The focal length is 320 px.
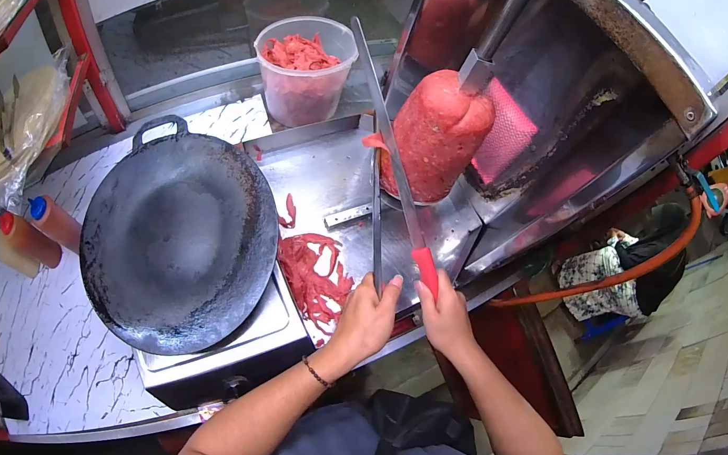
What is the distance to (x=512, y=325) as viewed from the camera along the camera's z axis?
27.70 inches

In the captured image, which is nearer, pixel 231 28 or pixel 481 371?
pixel 481 371

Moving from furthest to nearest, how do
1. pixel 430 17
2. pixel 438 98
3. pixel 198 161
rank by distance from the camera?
1. pixel 430 17
2. pixel 198 161
3. pixel 438 98

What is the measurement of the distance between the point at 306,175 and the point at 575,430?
2.819 feet

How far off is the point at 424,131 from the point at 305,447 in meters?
0.423

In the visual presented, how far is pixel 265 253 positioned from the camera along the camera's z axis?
0.425 meters

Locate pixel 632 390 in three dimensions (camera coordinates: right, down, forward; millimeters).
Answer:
(1324, 883, 1062)

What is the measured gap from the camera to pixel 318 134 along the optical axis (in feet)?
2.180

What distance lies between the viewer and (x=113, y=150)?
0.594 meters

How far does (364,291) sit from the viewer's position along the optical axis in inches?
16.11

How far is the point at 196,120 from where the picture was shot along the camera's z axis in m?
0.660

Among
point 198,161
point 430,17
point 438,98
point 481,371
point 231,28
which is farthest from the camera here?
point 231,28

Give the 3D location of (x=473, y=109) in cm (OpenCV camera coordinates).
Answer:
(12.6, -13.6, 34.1)

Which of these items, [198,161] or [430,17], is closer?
[198,161]

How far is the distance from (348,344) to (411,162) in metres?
0.245

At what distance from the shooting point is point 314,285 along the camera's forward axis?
1.742 ft

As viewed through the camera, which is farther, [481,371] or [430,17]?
[430,17]

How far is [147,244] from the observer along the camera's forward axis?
15.83 inches

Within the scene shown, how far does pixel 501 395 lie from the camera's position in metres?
0.368

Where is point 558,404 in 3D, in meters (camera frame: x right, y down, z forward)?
(0.446, 0.439, 0.585)

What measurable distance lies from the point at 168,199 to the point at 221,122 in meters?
0.311

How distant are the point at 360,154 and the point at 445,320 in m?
0.391

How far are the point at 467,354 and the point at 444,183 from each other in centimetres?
24.5
